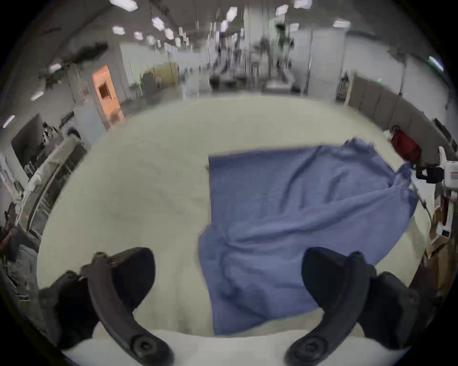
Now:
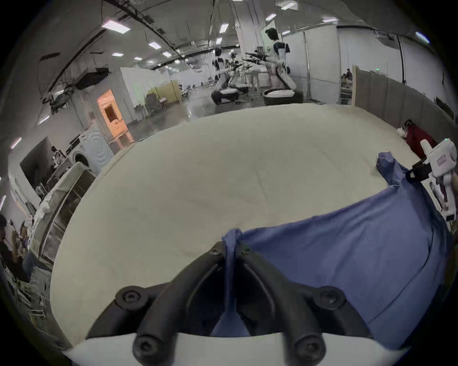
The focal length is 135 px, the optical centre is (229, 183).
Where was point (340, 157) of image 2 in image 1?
[324, 138]
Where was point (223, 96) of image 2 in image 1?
[220, 83]
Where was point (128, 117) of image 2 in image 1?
[122, 95]
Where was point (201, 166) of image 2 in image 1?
[209, 131]
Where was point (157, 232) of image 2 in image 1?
[171, 175]
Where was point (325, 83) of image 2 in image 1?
[324, 82]
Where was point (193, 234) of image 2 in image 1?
[206, 174]
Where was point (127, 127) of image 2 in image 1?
[120, 106]
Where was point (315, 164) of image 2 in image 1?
[303, 139]
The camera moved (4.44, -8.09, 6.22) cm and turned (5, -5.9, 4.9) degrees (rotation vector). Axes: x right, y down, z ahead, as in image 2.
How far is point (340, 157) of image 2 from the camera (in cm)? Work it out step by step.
In image 1: (324, 138)
Lens distortion: too large to triangulate
Depth ≈ 29.3 cm
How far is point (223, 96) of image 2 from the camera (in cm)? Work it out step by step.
In image 1: (220, 83)
Lens distortion: too large to triangulate
Depth ≈ 296.2 cm
